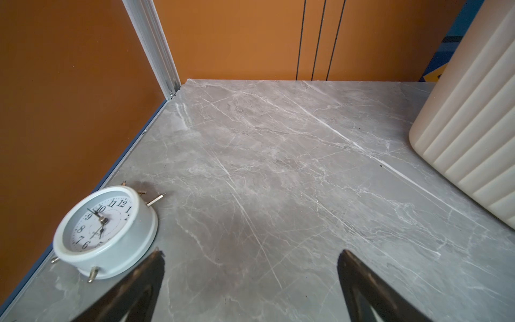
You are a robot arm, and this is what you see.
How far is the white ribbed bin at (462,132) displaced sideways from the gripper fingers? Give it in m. right 0.25
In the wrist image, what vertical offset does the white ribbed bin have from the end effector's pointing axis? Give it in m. up 0.02
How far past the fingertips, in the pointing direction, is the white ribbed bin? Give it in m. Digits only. 0.13
